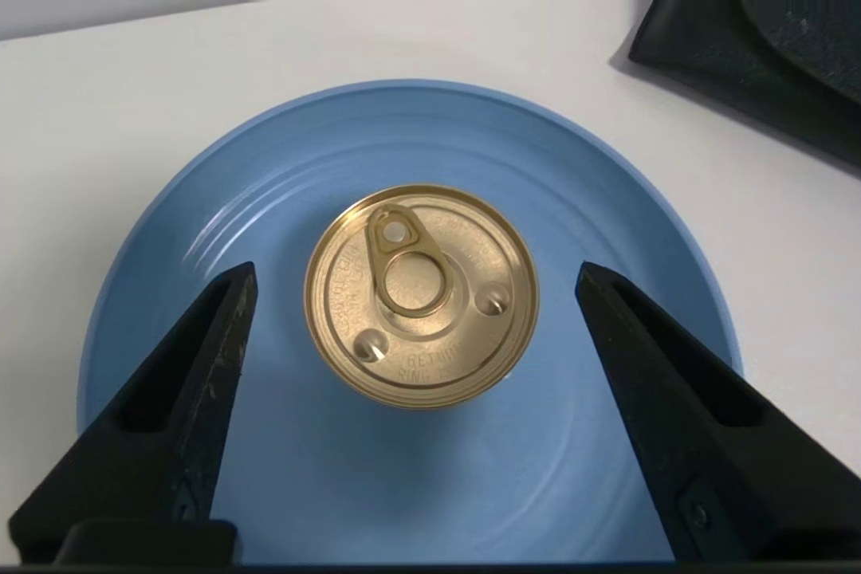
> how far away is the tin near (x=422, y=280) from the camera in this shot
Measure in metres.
0.152 m
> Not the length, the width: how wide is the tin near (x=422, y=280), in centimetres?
6.8 cm
